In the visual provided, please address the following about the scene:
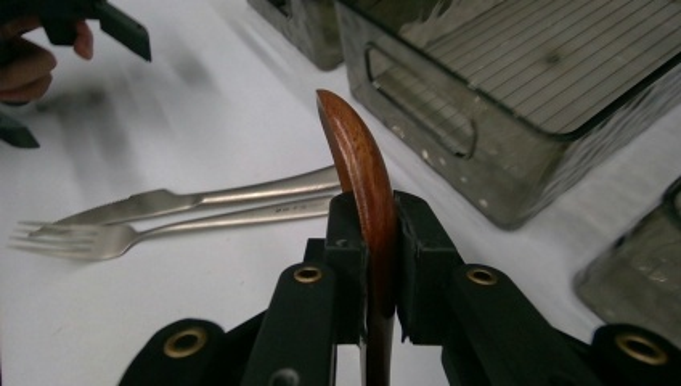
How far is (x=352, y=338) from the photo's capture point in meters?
0.075

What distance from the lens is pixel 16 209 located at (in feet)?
0.826

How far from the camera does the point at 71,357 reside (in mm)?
186

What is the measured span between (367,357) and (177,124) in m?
0.246

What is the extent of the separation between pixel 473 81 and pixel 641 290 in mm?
165

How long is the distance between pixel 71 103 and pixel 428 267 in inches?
14.33

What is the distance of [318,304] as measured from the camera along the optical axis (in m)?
0.061

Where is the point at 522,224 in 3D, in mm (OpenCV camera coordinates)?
(95, 16, 180)

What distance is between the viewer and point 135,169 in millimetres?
253

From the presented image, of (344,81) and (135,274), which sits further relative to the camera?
(344,81)

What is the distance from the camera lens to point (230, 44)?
0.317m

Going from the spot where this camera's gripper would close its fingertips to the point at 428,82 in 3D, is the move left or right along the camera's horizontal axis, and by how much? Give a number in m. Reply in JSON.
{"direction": "right", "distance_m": 0.032}

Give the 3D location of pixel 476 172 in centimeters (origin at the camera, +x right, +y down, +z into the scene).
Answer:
(6.8, -1.0, 17.1)

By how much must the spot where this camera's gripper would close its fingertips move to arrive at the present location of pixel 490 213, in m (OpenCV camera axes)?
(0.070, 0.002, 0.068)

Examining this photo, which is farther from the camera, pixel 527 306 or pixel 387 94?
pixel 387 94

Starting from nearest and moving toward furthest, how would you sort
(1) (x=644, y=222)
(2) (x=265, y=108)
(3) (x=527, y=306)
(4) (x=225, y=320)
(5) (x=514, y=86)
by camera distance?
1. (3) (x=527, y=306)
2. (1) (x=644, y=222)
3. (4) (x=225, y=320)
4. (5) (x=514, y=86)
5. (2) (x=265, y=108)

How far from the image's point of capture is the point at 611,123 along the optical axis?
13.4cm

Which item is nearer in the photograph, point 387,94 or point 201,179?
point 387,94

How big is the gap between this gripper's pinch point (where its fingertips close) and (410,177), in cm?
10.4

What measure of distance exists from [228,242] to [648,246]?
0.192 m

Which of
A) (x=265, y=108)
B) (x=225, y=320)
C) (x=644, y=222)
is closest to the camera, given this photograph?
(x=644, y=222)

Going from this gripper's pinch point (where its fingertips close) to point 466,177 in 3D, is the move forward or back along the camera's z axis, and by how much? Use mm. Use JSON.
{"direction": "forward", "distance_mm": 68}

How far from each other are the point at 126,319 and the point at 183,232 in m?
0.056

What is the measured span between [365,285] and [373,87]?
16.3 cm

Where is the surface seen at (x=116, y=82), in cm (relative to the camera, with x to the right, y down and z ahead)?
(-20.3, -10.2, 31.6)

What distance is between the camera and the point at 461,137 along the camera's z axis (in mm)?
170

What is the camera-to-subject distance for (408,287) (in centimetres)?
7.7
